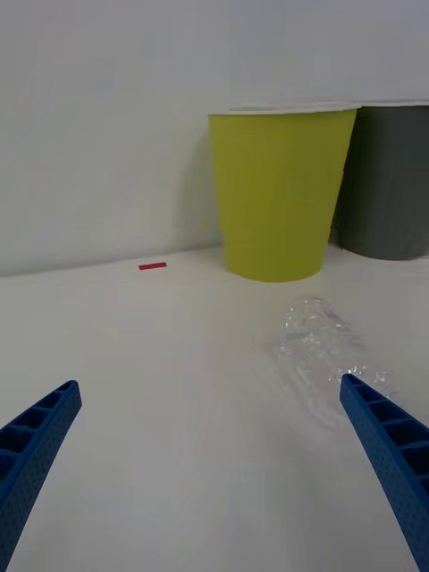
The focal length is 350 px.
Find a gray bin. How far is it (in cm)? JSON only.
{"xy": [383, 197], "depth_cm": 52.5}
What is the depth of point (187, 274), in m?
0.56
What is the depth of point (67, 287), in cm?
53.6
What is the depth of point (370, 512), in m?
0.23
